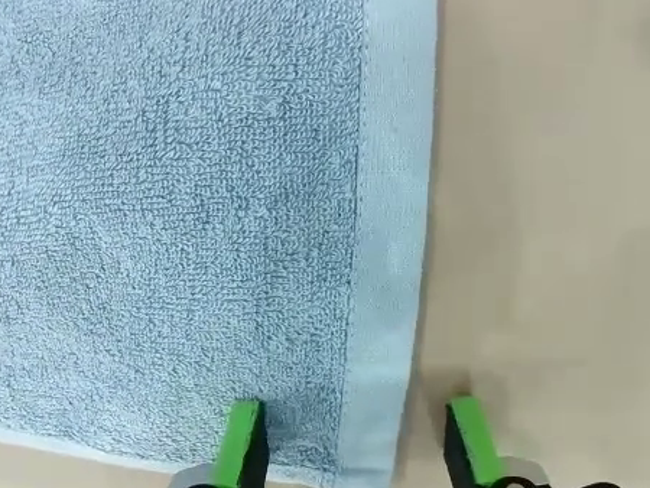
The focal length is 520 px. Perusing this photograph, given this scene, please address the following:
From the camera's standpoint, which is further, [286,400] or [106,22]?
[286,400]

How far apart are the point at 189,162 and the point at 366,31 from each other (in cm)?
5.5

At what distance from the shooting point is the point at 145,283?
0.465ft

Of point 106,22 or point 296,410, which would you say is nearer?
point 106,22

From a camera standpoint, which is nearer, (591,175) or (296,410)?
(591,175)

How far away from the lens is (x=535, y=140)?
123mm

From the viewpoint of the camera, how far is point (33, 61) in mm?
127

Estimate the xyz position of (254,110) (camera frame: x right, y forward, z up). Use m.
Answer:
(-0.017, 0.127, 0.033)

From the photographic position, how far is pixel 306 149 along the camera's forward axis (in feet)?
0.421

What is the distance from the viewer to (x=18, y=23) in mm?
125

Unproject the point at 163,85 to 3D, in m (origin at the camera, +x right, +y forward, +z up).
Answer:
(-0.042, 0.127, 0.041)

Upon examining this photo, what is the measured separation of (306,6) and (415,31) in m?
0.027

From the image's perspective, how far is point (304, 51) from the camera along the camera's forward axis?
0.401ft

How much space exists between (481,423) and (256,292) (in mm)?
69

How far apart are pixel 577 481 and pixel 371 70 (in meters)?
0.144

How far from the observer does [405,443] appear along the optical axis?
149 mm

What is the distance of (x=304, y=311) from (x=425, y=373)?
0.126ft

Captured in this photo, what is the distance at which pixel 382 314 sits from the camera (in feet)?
0.454

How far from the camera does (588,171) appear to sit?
12.4 cm

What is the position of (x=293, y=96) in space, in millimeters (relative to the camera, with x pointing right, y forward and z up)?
(-8, 125, 36)

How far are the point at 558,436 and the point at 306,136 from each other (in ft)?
0.383
